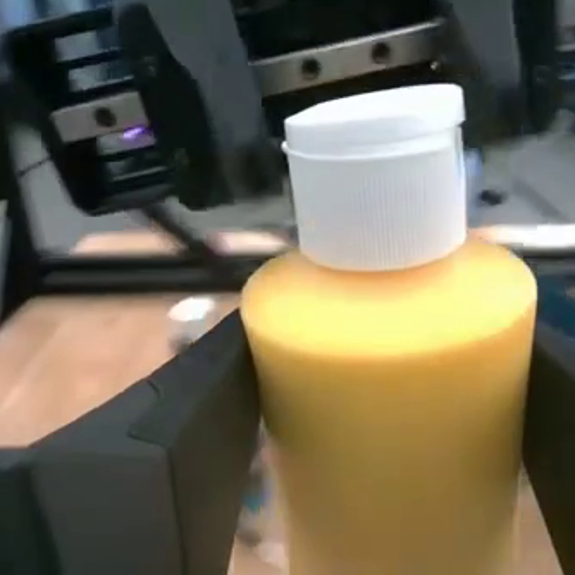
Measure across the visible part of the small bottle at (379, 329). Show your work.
Physical span ~ 4.5 cm
Edges: (247, 329), (532, 329)
Apparent span = 532 - 247 = 285 px
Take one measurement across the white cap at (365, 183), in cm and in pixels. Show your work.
Physical span ~ 2.6 cm
Edges: (292, 194), (463, 169)
Apparent span = sqrt((463 - 292)**2 + (194 - 169)**2) = 173 px
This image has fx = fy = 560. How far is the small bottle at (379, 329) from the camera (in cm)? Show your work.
Distance = focal length * physical span / apparent span = 560 * 4.5 / 285 = 8.8 cm
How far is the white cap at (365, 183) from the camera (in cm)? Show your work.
Distance = focal length * physical span / apparent span = 560 * 2.6 / 173 = 8.4 cm
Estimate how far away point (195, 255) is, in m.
0.60
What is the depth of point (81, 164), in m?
0.17
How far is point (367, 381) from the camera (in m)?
0.08
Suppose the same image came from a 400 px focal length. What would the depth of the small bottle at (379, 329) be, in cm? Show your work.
Distance = focal length * physical span / apparent span = 400 * 4.5 / 285 = 6.3 cm
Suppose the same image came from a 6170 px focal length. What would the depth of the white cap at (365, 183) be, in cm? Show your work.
Distance = focal length * physical span / apparent span = 6170 * 2.6 / 173 = 92.7 cm
